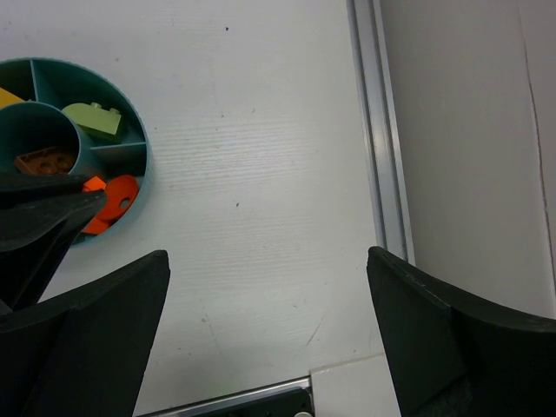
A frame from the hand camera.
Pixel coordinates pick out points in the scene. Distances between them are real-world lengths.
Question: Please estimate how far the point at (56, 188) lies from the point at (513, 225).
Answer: Going straight from the point at (56, 188) to the point at (513, 225) covers 0.397 m.

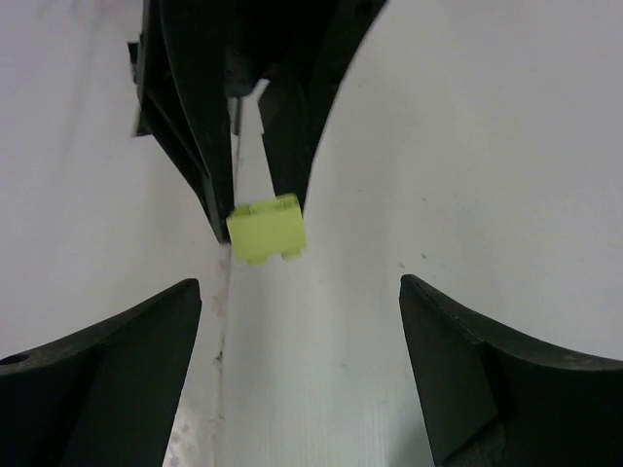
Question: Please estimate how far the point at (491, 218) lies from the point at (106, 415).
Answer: Going straight from the point at (491, 218) to the point at (106, 415) covers 0.434 m.

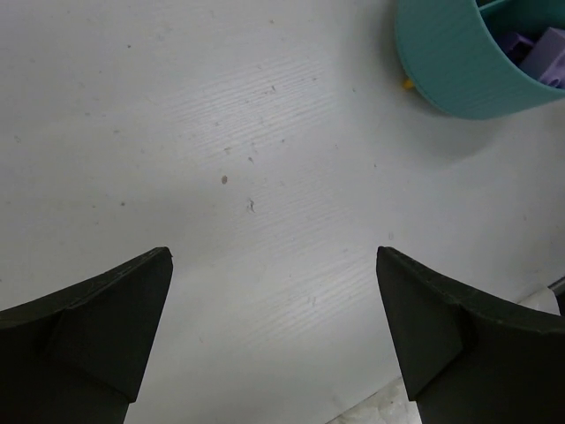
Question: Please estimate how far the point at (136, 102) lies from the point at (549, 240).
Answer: Going straight from the point at (136, 102) to the point at (549, 240) covers 0.392 m.

